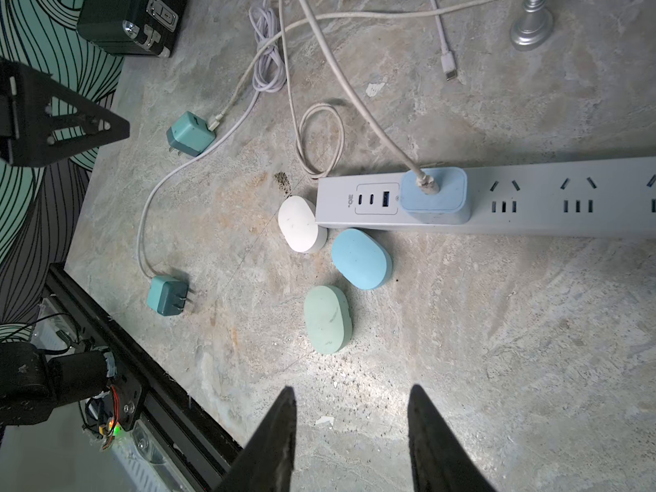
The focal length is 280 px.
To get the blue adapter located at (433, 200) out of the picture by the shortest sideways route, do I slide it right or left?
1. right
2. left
1.
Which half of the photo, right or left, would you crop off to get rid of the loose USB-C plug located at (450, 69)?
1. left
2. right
2.
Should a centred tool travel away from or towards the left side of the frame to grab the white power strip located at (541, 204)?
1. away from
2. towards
1.
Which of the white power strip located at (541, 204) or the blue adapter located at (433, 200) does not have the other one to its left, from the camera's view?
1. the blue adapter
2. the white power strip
1.
